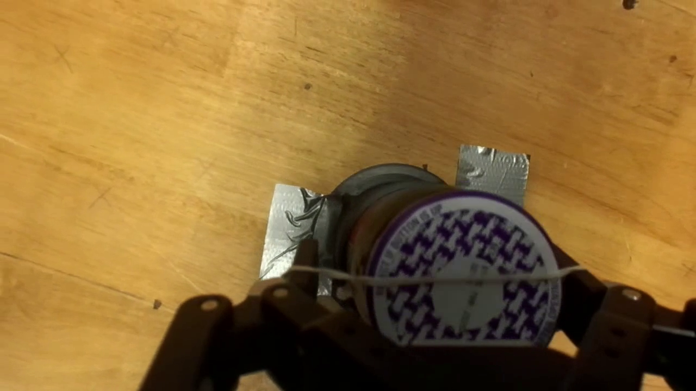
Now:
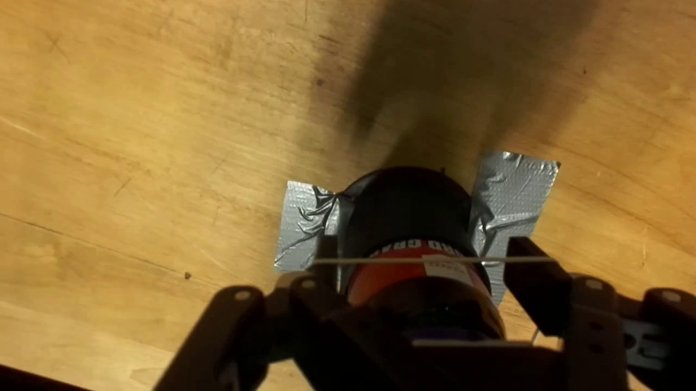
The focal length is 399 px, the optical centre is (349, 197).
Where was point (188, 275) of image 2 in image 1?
[158, 303]
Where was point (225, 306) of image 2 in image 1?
on the gripper
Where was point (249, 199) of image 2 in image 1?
[235, 204]
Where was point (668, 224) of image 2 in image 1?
[640, 213]
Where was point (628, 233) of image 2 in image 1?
[607, 224]
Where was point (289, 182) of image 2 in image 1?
[277, 185]
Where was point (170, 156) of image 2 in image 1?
[157, 161]
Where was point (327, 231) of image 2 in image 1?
[316, 236]
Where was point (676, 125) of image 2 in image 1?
[617, 117]
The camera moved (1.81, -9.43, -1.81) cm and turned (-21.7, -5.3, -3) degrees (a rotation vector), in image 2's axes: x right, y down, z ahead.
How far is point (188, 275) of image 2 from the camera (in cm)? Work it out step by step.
In image 1: (158, 303)
Lens distortion: small
Corrected for the turn = (158, 303) rotated by (21.7, 5.3, 3) degrees = (204, 140)
Disparity in y = 140 - 275 = -135 px
Pixels from centre = 140 - 197 = -57 px
Depth = (focal length × move down - pixels from centre × move ahead) / disparity = (399 × (-9.43) - (-57) × (-1.81)) / (-135) = (-3762.57 - 103.17) / (-135) = -3865.74 / (-135) = 28.6 cm
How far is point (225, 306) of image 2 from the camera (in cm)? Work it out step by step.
In image 1: it moves with the camera, so can't triangulate
Depth ≈ 10.6 cm
